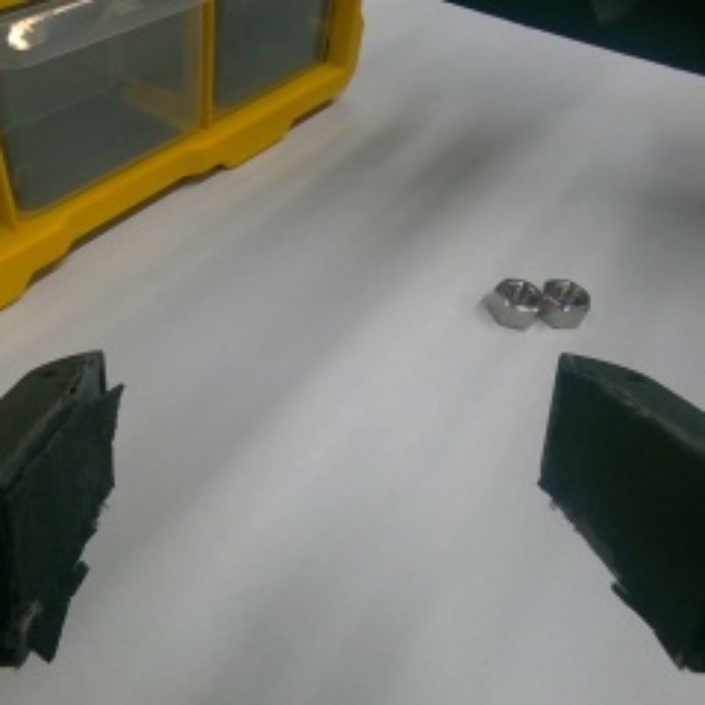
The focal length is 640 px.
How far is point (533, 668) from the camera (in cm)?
18.8
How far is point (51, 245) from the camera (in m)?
0.27
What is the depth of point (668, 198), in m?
0.38
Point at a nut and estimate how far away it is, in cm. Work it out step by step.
Location: (512, 301)
Endpoints: (497, 286), (533, 321)
Size in the image = √((533 − 497)² + (321 − 286)²) = 50 px
Physical size ≈ 2.2 cm
Distance from the camera = focal length × physical size ÷ size in the image = 640 × 2.2 ÷ 50 = 28.2 cm
